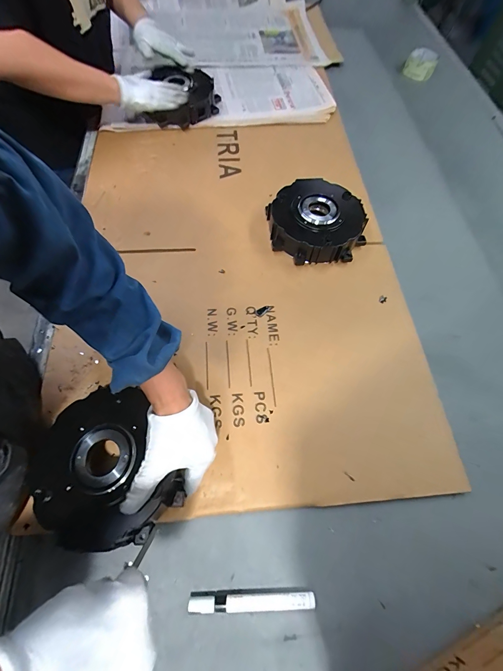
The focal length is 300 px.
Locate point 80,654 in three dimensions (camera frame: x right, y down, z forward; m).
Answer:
(-0.088, 0.165, 0.155)

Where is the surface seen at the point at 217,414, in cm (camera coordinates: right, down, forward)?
(-4.9, 11.4, 42.9)

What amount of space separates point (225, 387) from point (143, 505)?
0.592 ft

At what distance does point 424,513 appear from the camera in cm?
40.2

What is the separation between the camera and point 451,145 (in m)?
0.784

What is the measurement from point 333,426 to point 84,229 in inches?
15.53

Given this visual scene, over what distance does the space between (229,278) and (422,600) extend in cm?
51.6

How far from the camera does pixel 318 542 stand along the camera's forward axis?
1.230 feet

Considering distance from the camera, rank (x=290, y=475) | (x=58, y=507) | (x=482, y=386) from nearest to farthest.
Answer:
1. (x=58, y=507)
2. (x=290, y=475)
3. (x=482, y=386)

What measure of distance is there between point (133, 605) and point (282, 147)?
830 mm

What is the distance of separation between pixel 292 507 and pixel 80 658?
275mm

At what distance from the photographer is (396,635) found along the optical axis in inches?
13.42

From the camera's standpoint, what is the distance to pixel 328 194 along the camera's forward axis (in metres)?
0.558

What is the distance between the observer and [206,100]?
0.674 meters

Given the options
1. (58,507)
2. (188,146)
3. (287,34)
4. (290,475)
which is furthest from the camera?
(287,34)

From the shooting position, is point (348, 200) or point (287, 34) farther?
point (287, 34)

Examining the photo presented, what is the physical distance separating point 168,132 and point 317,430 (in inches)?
28.06

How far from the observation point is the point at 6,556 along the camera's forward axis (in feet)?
1.168

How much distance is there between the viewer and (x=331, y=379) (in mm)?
464

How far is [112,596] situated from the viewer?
179 millimetres

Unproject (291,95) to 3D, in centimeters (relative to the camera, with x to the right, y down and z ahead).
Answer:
(9.9, -59.5, 74.2)

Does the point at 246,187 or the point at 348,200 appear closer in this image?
the point at 348,200

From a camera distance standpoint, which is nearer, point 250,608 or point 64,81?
point 250,608
